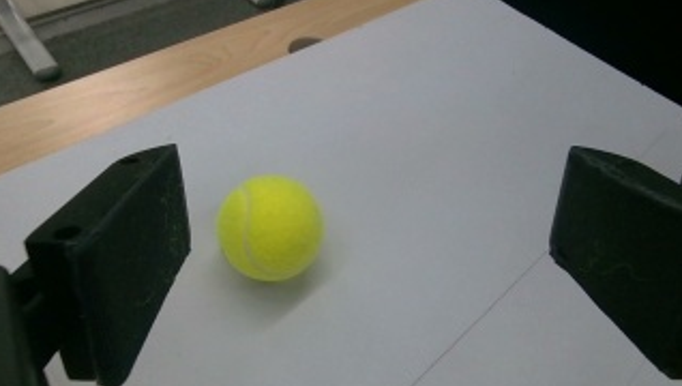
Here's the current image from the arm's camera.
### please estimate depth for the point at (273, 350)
27.8 cm

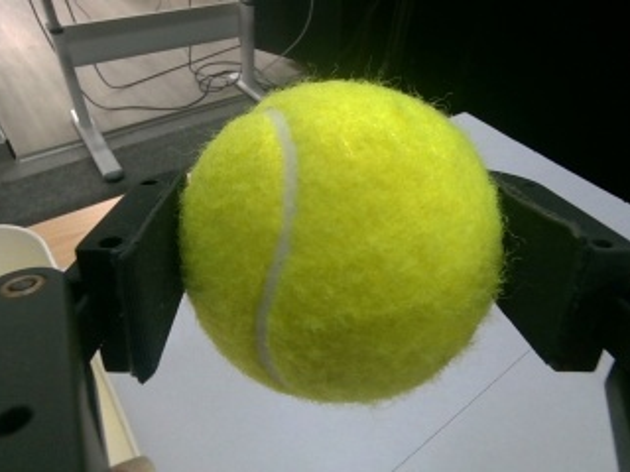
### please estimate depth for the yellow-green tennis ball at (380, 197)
7.6 cm

